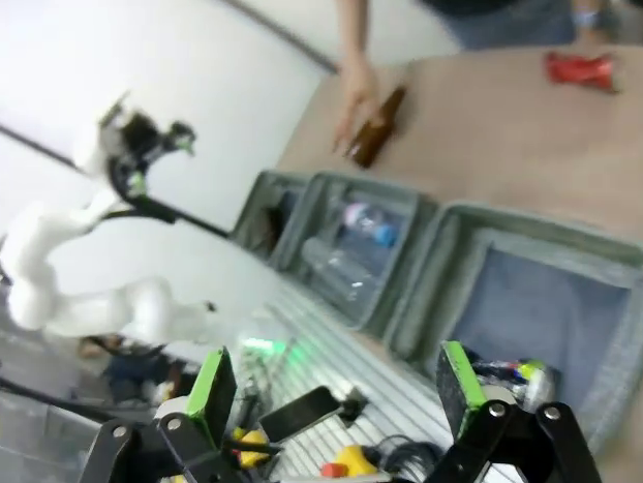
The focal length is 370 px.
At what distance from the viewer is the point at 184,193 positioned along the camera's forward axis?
1369mm

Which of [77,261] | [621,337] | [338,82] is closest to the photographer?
[621,337]

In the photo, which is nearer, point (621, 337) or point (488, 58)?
point (621, 337)

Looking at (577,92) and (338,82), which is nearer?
(577,92)

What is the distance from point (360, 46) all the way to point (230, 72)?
0.92 metres

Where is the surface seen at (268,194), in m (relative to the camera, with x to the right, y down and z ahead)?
(-0.145, -0.127, 1.015)

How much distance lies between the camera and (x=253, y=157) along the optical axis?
4.879 feet

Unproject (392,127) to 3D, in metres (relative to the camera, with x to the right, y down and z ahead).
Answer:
(0.147, -0.236, 0.751)

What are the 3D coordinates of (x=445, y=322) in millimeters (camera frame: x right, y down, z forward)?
(163, 106, 474)

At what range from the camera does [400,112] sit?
2.484ft

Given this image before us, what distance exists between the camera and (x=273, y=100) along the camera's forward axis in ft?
4.95

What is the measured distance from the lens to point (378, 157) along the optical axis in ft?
2.49

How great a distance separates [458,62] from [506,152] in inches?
10.90

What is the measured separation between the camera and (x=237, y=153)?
4.766 ft

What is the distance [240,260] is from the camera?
4.998 feet

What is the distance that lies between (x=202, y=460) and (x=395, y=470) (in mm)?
629

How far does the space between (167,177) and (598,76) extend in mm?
1347

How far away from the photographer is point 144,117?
0.60 m

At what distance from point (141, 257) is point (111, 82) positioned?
0.69 metres

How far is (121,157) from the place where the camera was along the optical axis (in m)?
0.61

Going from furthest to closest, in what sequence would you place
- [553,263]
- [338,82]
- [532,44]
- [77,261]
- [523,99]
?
[77,261] → [338,82] → [532,44] → [523,99] → [553,263]

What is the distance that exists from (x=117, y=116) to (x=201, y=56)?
0.93m

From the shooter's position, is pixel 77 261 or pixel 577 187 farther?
pixel 77 261
